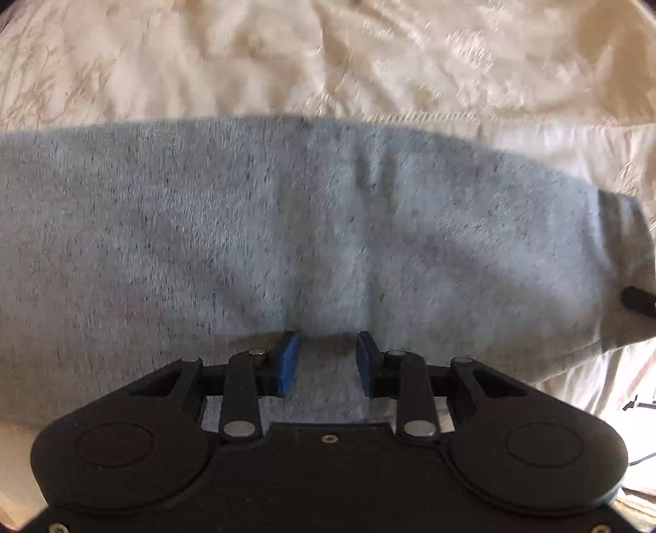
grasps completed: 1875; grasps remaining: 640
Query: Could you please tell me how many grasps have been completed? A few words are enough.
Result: 1875 grasps
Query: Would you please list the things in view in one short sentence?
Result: A black gripper, a grey piece of fabric and a shiny cream cloth with stitched patterns are in view.
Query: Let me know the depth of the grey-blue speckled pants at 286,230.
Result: 149 millimetres.
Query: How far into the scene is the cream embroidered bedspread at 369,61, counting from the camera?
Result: 155 millimetres.
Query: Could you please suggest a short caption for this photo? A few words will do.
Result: Gripper over grey cloth
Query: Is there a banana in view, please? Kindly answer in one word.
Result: No
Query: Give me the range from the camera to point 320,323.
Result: 153 millimetres.
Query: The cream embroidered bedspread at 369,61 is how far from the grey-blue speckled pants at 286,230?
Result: 118 millimetres.
